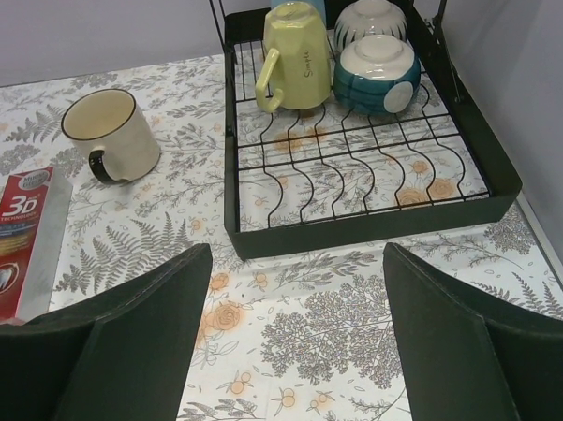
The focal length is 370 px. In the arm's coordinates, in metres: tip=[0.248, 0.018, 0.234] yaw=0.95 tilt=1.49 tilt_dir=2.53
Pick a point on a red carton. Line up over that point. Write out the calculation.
Red carton: at (35, 201)
Going straight down, the gripper lands at: (321, 370)
Gap right in the picture ≈ -0.327 m
Gap up in the picture ≈ 0.178 m
Picture right, in the arm's axes = (cos(yaw), sin(yaw)) = (cos(0.95), sin(0.95)) = (0.582, 0.813)
Picture up, in the arm's axes = (-sin(yaw), cos(yaw)) = (-0.813, 0.582)
Move = gap right · picture right + gap up · picture up = -0.327 · (0.582, 0.813) + 0.178 · (-0.813, 0.582) = (-0.335, -0.162) m
New position = tip + move = (0.248, 0.018) + (-0.335, -0.162) = (-0.087, -0.144) m
Distance to move = √((-0.335)² + (-0.162)²) = 0.372 m
Lined up before moving (within 0.02 m)? 0.372 ≥ 0.02, so no
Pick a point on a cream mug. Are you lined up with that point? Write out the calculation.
Cream mug: at (118, 136)
Going straight down, the gripper lands at: (321, 370)
Gap right in the picture ≈ -0.221 m
Gap up in the picture ≈ 0.235 m
Picture right, in the arm's axes = (cos(yaw), sin(yaw)) = (cos(0.95), sin(0.95)) = (0.582, 0.813)
Picture up, in the arm's axes = (-sin(yaw), cos(yaw)) = (-0.813, 0.582)
Move = gap right · picture right + gap up · picture up = -0.221 · (0.582, 0.813) + 0.235 · (-0.813, 0.582) = (-0.320, -0.043) m
New position = tip + move = (0.248, 0.018) + (-0.320, -0.043) = (-0.072, -0.025) m
Distance to move = √((-0.320)² + (-0.043)²) = 0.323 m
Lined up (within 0.02 m)? 0.323 ≥ 0.02, so no
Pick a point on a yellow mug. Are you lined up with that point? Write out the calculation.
Yellow mug: at (295, 70)
Going straight down, the gripper lands at: (321, 370)
Gap right in the picture ≈ -0.019 m
Gap up in the picture ≈ 0.322 m
Picture right, in the arm's axes = (cos(yaw), sin(yaw)) = (cos(0.95), sin(0.95)) = (0.582, 0.813)
Picture up, in the arm's axes = (-sin(yaw), cos(yaw)) = (-0.813, 0.582)
Move = gap right · picture right + gap up · picture up = -0.019 · (0.582, 0.813) + 0.322 · (-0.813, 0.582) = (-0.273, 0.172) m
New position = tip + move = (0.248, 0.018) + (-0.273, 0.172) = (-0.025, 0.190) m
Distance to move = √((-0.273)² + 0.172²) = 0.323 m
Lined up (within 0.02 m)? 0.323 ≥ 0.02, so no
